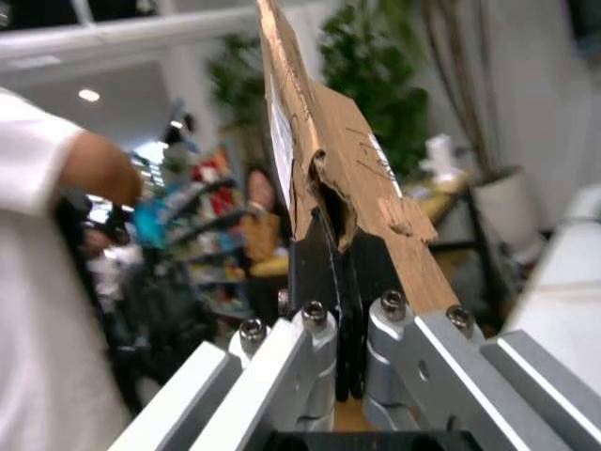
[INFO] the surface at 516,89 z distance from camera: 2.09 meters
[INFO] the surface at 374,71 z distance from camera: 2.46 meters
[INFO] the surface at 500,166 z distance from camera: 2.24 meters
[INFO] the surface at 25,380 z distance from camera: 0.51 meters
